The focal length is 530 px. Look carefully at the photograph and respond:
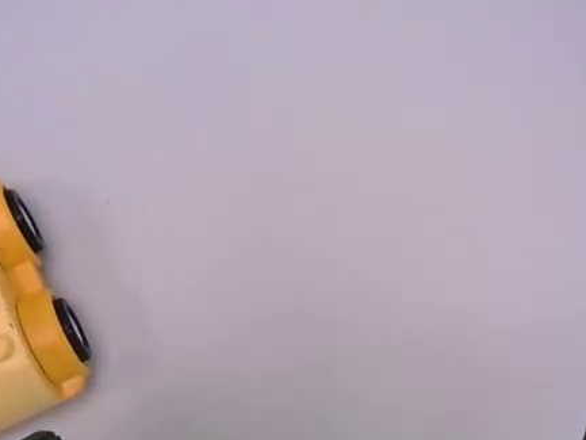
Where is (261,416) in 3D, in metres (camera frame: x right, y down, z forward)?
(-0.013, 0.083, 0.220)

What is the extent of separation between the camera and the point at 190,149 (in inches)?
9.90

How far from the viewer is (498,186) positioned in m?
0.279

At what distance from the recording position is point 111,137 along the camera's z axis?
24.6 centimetres

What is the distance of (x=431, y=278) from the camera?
255mm

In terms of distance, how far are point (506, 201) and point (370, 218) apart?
78 millimetres

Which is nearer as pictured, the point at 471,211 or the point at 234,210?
the point at 234,210

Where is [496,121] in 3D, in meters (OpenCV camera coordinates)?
(0.112, -0.054, 0.292)

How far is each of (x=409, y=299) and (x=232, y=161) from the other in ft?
0.348

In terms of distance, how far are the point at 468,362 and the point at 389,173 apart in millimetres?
100

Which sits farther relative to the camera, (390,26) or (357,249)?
(390,26)

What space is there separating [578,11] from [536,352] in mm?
217

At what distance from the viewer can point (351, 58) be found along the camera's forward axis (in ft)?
0.933

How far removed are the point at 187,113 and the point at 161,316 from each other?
0.096m

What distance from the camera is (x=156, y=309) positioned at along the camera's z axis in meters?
0.226

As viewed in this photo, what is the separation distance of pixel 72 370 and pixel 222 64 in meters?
0.158

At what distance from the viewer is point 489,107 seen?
29.3 centimetres

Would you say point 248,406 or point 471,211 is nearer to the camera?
point 248,406

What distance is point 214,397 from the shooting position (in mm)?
219

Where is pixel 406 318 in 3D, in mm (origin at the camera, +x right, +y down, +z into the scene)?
(54, 47, 246)

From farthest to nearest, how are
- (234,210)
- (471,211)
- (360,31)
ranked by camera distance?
1. (360,31)
2. (471,211)
3. (234,210)

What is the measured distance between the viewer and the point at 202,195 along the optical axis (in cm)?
24.6

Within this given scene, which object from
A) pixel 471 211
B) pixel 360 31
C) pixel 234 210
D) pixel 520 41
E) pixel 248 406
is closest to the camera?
pixel 248 406
